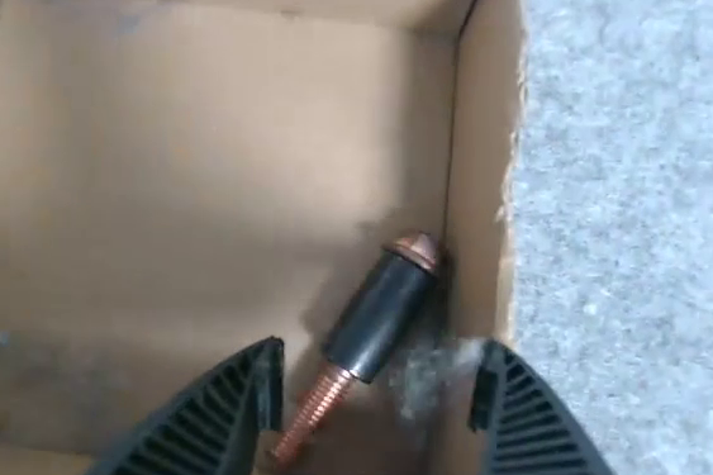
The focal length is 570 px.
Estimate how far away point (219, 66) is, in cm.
18.5
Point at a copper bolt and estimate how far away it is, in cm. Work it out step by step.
Position in the image: (334, 380)
Endpoints: (279, 467), (341, 369)
Size in pixels = sqrt((341 - 279)^2 + (467 - 369)^2) = 116 px
True size ≈ 3.3 cm
Distance from the camera = focal length * true size / size in pixels = 570 * 3.3 / 116 = 16.2 cm
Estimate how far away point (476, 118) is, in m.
0.156
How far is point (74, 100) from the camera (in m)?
0.183
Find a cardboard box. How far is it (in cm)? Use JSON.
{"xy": [175, 141], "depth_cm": 18.2}
